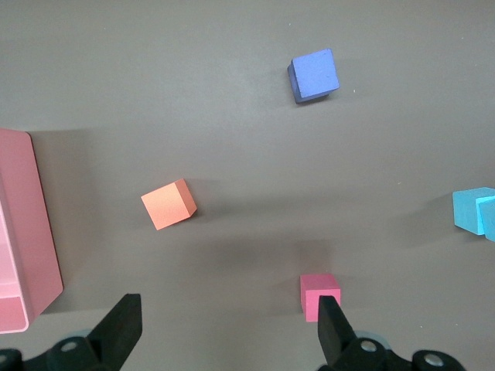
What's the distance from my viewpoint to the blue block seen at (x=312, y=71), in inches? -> 17.3
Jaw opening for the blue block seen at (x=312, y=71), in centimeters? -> 6.7
